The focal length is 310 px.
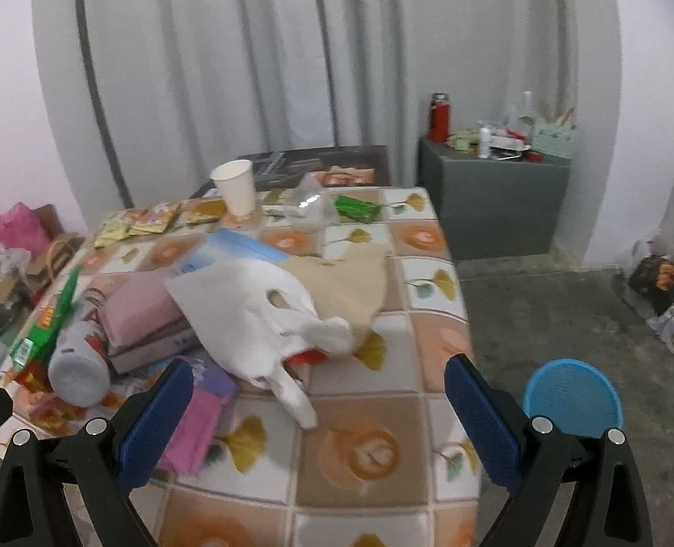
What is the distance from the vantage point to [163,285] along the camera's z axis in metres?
0.275

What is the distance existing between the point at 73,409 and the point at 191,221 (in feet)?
1.263

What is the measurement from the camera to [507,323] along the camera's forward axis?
0.882m

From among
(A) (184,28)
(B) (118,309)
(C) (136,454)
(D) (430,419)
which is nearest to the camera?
(C) (136,454)

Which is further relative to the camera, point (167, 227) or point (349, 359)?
point (167, 227)

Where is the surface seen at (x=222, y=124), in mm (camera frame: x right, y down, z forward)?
(-426, -571, 1036)

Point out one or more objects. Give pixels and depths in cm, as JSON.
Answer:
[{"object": "white plastic bag", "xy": [263, 316], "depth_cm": 24.3}, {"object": "tiled-pattern bench", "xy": [370, 452], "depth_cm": 20.5}]

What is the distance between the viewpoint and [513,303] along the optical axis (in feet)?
3.106

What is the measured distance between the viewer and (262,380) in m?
0.250

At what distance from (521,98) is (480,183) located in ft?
1.455

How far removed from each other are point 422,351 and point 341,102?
937mm

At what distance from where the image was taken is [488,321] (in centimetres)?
90.0

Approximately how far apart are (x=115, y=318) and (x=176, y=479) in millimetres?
166

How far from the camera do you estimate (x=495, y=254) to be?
1.117m

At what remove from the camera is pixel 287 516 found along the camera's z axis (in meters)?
0.166

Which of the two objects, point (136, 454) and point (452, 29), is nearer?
point (136, 454)

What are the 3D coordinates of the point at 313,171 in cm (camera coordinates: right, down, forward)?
(-6.0, -27.5, 81.0)

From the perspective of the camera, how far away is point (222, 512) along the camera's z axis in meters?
0.165
